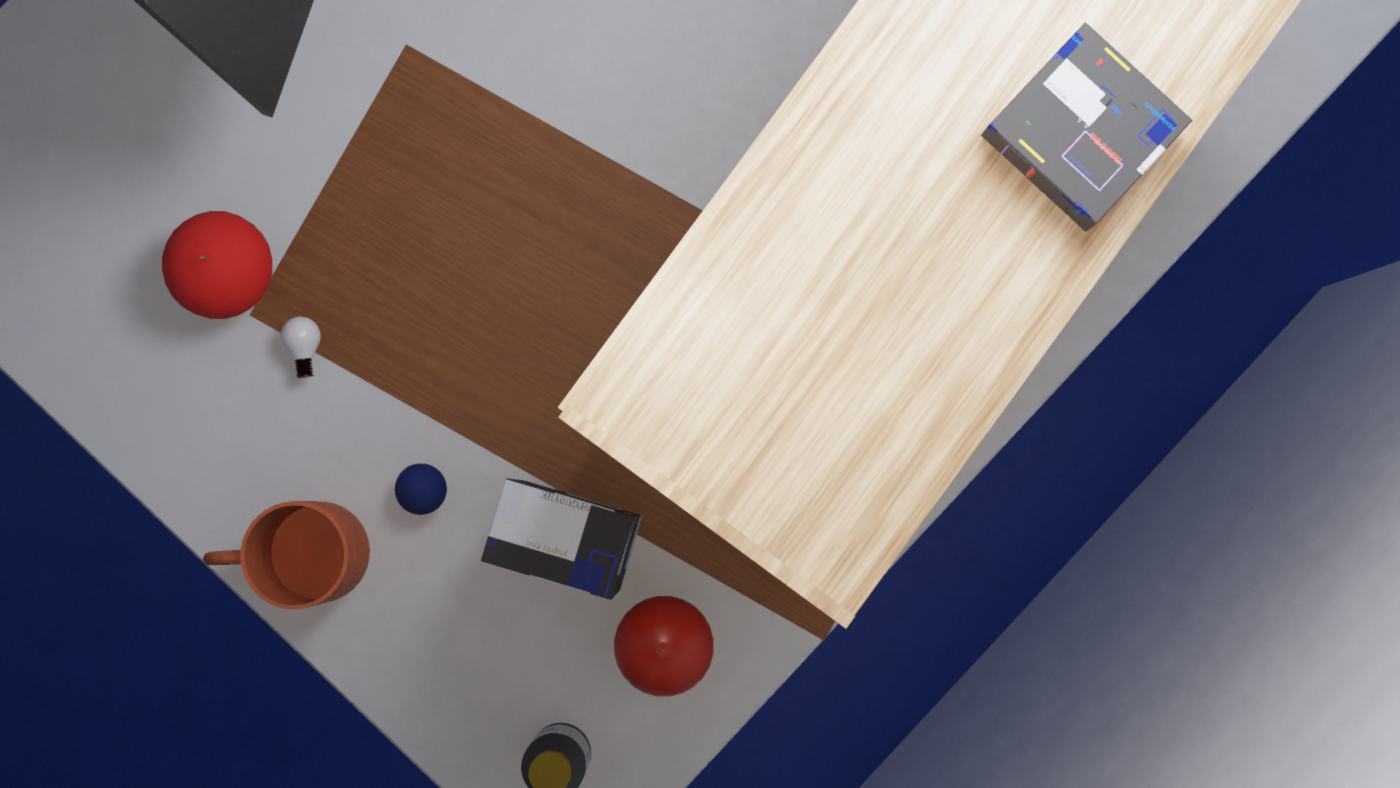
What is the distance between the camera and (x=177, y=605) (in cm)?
246.0

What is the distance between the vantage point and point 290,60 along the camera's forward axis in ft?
4.760

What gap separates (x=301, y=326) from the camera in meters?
1.537

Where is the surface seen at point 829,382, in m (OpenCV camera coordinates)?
(0.072, -0.006, 1.116)

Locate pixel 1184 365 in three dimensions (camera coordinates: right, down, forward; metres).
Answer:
(0.599, -0.035, 2.476)

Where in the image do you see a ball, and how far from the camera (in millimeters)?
(420, 489), 1519 millimeters

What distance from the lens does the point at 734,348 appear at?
3.663 feet

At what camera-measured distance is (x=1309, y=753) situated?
123.7cm

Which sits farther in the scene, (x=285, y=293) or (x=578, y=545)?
(x=285, y=293)

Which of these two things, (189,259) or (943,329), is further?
(189,259)

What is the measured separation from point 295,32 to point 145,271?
0.253 metres

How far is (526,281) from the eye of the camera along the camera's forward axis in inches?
61.71

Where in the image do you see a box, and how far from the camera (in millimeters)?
(1086, 127), 1091 millimeters

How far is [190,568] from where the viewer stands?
2.463 metres

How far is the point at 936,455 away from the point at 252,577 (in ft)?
1.934

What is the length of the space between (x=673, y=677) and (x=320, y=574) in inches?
11.43

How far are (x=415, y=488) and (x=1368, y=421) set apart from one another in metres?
0.841

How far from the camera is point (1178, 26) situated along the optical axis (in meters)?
1.126

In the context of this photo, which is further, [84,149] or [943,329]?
[84,149]
